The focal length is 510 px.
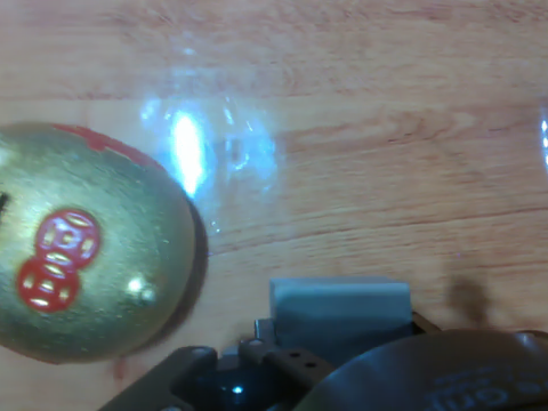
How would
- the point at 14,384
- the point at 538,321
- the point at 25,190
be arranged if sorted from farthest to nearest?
the point at 538,321, the point at 14,384, the point at 25,190

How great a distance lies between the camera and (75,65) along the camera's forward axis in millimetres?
365

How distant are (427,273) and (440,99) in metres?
0.126

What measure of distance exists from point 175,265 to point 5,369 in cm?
17.3

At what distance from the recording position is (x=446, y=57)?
38.4 centimetres

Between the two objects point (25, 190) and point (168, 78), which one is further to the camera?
point (168, 78)

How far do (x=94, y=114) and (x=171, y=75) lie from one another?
0.062 meters

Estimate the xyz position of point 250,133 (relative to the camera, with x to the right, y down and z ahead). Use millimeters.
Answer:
(-17, -52, 372)

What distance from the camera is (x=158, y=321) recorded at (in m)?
0.284

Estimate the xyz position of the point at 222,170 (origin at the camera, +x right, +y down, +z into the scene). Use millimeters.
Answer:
(-37, -25, 370)

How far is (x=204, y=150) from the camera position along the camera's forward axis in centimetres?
36.9

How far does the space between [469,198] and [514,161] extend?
0.042m

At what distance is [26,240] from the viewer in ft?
0.784

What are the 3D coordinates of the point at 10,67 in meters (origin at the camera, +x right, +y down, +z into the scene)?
(-0.188, -0.098, 0.361)

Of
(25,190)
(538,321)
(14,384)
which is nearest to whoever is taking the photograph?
(25,190)

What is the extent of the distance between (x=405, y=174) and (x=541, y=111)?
10.9 cm

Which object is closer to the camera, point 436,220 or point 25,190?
point 25,190

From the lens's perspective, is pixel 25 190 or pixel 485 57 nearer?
pixel 25 190

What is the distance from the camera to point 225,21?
0.374 m

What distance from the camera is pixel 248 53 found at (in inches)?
14.73

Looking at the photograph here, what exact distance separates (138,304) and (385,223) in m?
0.195

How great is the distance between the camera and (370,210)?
14.83 inches

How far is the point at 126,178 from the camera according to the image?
265mm
